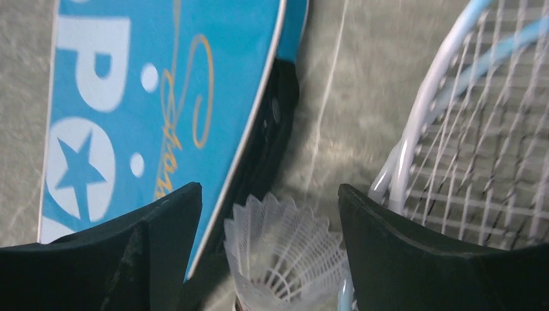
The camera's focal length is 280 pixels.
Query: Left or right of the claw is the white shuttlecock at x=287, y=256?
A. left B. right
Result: B
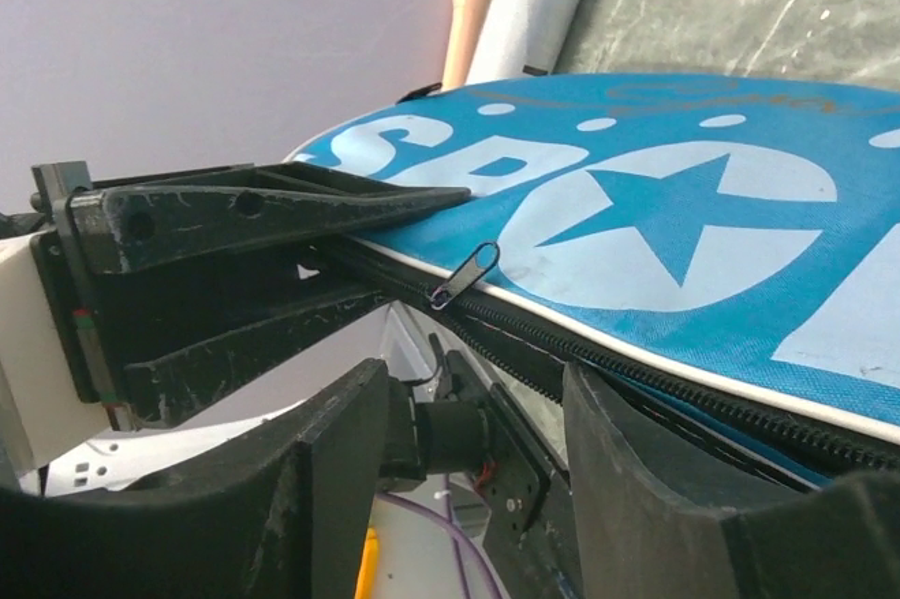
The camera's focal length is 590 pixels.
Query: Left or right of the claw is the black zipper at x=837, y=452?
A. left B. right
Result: B
